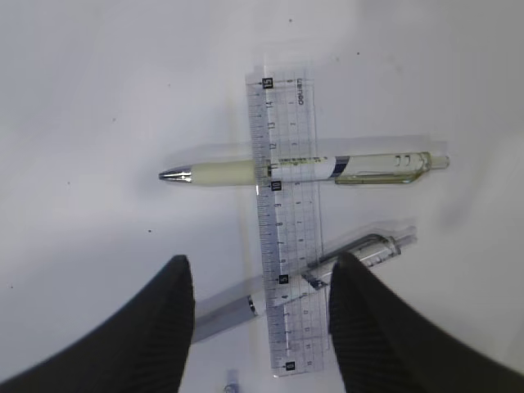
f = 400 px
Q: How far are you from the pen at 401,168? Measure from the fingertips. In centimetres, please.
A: 11.7
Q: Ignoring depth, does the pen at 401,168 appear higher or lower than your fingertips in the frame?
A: higher
